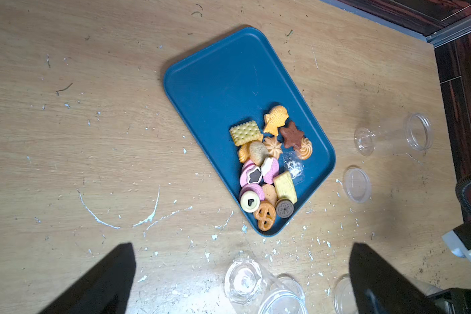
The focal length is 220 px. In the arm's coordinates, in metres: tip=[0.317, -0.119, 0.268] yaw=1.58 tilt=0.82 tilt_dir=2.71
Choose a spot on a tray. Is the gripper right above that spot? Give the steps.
Tray: pixel (222, 81)
Going straight down, the gripper lands at: (164, 209)
Error right in the image ~ 0.083 m
Error up in the image ~ 0.198 m
Image right, in the arm's axes = (cos(yaw), sin(yaw)) = (cos(1.58), sin(1.58)) = (-0.009, 1.000)
Image up, in the arm's axes = (-sin(yaw), cos(yaw)) = (-1.000, -0.009)
Move = error right * image right + error up * image up = 0.083 * (-0.009, 1.000) + 0.198 * (-1.000, -0.009) = (-0.199, 0.081) m
Target = tip + move = (0.317, -0.119) + (-0.199, 0.081) = (0.118, -0.038) m
Length of the move = sqrt((-0.199)**2 + 0.081**2) = 0.215 m
Lined up (within 0.02 m)? 0.215 >= 0.02, so no
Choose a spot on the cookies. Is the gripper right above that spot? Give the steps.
Cookies: pixel (271, 168)
Going straight down, the gripper lands at: (164, 209)
Error right in the image ~ 0.169 m
Error up in the image ~ 0.059 m
Image right, in the arm's axes = (cos(yaw), sin(yaw)) = (cos(1.58), sin(1.58)) = (-0.009, 1.000)
Image up, in the arm's axes = (-sin(yaw), cos(yaw)) = (-1.000, -0.009)
Move = error right * image right + error up * image up = 0.169 * (-0.009, 1.000) + 0.059 * (-1.000, -0.009) = (-0.061, 0.168) m
Target = tip + move = (0.317, -0.119) + (-0.061, 0.168) = (0.256, 0.049) m
Length of the move = sqrt((-0.061)**2 + 0.168**2) = 0.179 m
Lined up (within 0.02 m)? 0.179 >= 0.02, so no
